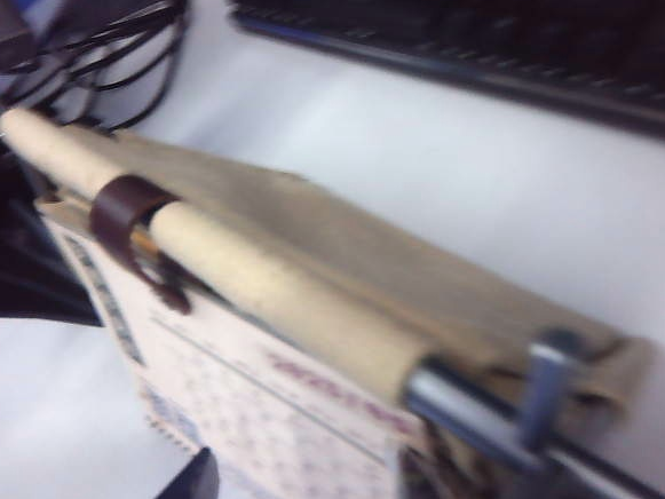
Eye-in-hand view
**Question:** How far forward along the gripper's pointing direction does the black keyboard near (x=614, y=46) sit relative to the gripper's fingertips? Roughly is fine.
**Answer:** 18 centimeters

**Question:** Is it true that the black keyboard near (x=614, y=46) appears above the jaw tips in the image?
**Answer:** yes

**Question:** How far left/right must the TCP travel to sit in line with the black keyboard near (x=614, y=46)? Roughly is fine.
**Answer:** right: 12 centimeters

